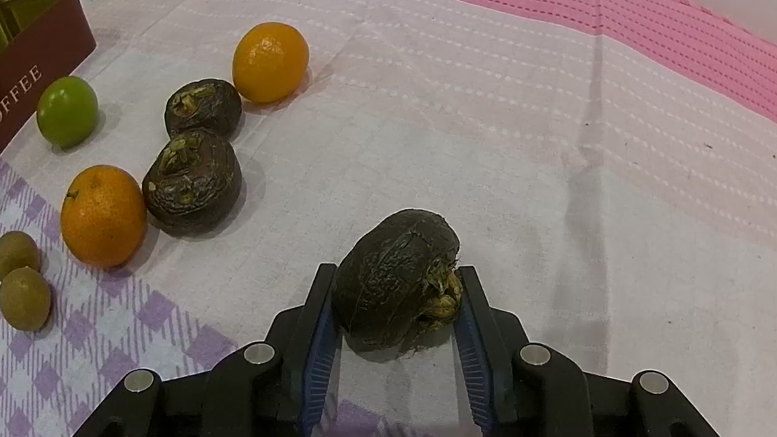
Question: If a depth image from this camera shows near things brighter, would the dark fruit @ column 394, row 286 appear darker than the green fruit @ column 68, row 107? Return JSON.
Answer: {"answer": "no"}

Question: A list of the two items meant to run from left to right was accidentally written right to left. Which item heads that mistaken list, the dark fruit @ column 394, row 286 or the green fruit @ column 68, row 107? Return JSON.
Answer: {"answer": "the dark fruit"}

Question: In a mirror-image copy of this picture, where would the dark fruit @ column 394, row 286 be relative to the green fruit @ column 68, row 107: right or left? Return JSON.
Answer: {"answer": "left"}

